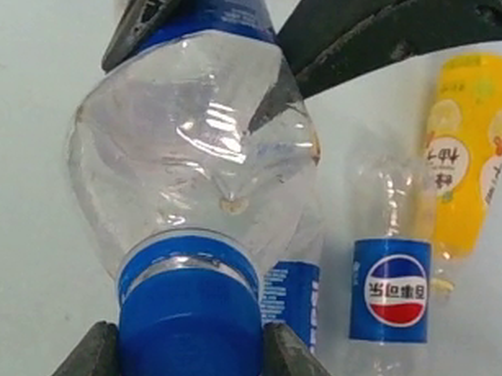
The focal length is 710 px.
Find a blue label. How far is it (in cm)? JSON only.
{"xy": [388, 260], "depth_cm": 51.9}
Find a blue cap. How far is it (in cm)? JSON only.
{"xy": [190, 308], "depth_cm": 13.2}
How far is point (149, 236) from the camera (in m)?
0.159
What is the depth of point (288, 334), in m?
0.134
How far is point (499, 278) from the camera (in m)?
0.685
